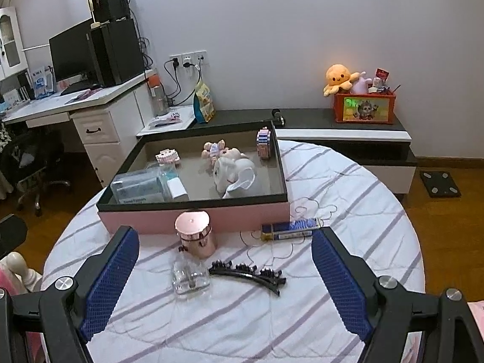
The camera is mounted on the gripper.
Let's figure out how wide the rose-gold jar is. Answer in a sentence. Answer: It's about 39 mm across.
Checking: how far is the black hair clip @ [267, 277] from my camera right now? Answer in a sentence. Answer: The black hair clip @ [267, 277] sits about 271 mm away.
What does the rose-gold jar measure lengthwise? Answer in a sentence. Answer: I'd say 63 mm.
I want to know how far the black hair clip @ [267, 277] is from the rose-gold jar @ [192, 226]. Tell me briefly. Answer: Approximately 109 mm.
